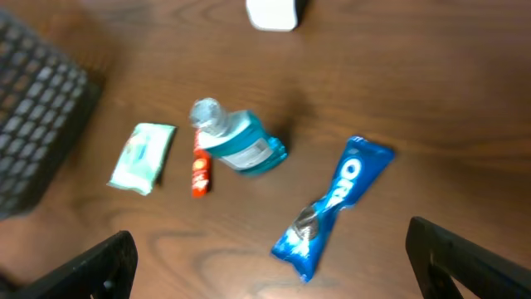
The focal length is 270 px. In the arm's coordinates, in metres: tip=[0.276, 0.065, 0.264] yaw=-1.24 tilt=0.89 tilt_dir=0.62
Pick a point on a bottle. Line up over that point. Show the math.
Bottle: pixel (233, 137)
Spot straight below the gripper: (336, 261)
Offset right in the picture: about -0.085 m
Offset up in the picture: about 0.120 m
Picture right, in the arm's axes = (cos(yaw), sin(yaw)) = (cos(-1.24), sin(-1.24)) = (0.325, -0.946)
Picture up, in the arm's axes = (-sin(yaw), cos(yaw)) = (0.946, 0.325)
Move = offset right * picture right + offset up * picture up = -0.085 * (0.325, -0.946) + 0.120 * (0.946, 0.325) = (0.086, 0.119) m
Goal = tip + move = (0.276, 0.065) + (0.086, 0.119) = (0.362, 0.184) m
Distance to move = sqrt(0.086^2 + 0.119^2) = 0.147 m
Lined up already (within 0.02 m)? 0.147 >= 0.02, so no
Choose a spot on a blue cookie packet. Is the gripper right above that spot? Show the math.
Blue cookie packet: pixel (366, 159)
Spot straight below the gripper: (336, 261)
Offset right in the picture: about 0.050 m
Offset up in the picture: about 0.116 m
Picture right, in the arm's axes = (cos(yaw), sin(yaw)) = (cos(-1.24), sin(-1.24)) = (0.325, -0.946)
Picture up, in the arm's axes = (-sin(yaw), cos(yaw)) = (0.946, 0.325)
Move = offset right * picture right + offset up * picture up = 0.050 * (0.325, -0.946) + 0.116 * (0.946, 0.325) = (0.126, -0.010) m
Goal = tip + move = (0.276, 0.065) + (0.126, -0.010) = (0.402, 0.055) m
Distance to move = sqrt(0.126^2 + (-0.010)^2) = 0.126 m
Lined up (within 0.02 m)? 0.126 >= 0.02, so no
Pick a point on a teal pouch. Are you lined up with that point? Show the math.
Teal pouch: pixel (141, 161)
Spot straight below the gripper: (336, 261)
Offset right in the picture: about -0.308 m
Offset up in the picture: about 0.154 m
Picture right, in the arm's axes = (cos(yaw), sin(yaw)) = (cos(-1.24), sin(-1.24)) = (0.325, -0.946)
Picture up, in the arm's axes = (-sin(yaw), cos(yaw)) = (0.946, 0.325)
Move = offset right * picture right + offset up * picture up = -0.308 * (0.325, -0.946) + 0.154 * (0.946, 0.325) = (0.046, 0.341) m
Goal = tip + move = (0.276, 0.065) + (0.046, 0.341) = (0.322, 0.406) m
Distance to move = sqrt(0.046^2 + 0.341^2) = 0.344 m
Lined up (within 0.02 m)? 0.344 >= 0.02, so no
